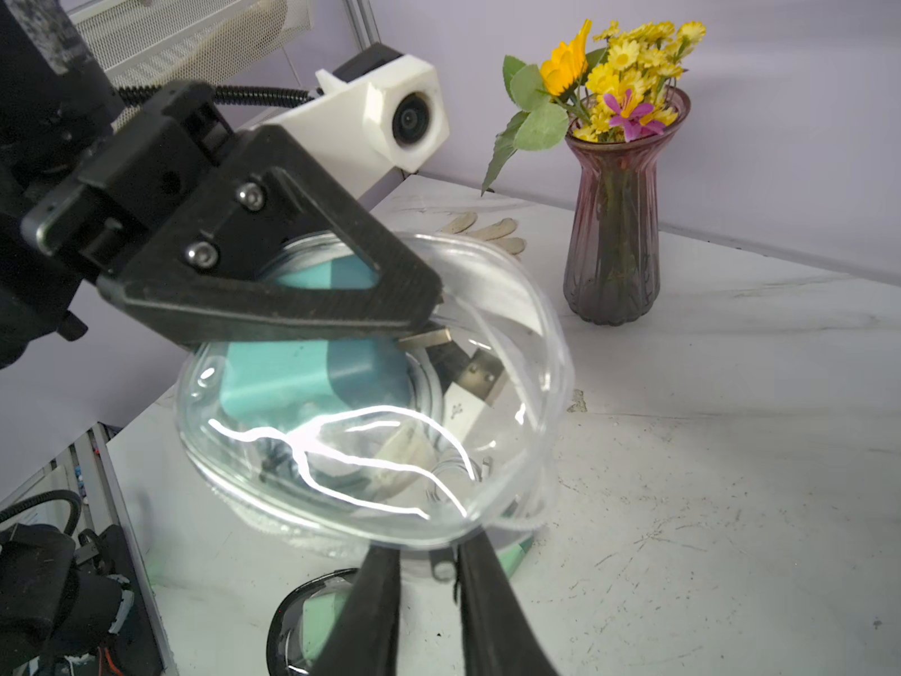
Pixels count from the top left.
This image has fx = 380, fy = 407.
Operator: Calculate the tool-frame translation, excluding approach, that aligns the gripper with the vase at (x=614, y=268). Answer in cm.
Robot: right 19.7, down 3.7
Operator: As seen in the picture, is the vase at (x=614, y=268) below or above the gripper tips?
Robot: above
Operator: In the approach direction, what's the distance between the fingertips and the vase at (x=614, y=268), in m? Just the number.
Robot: 0.326
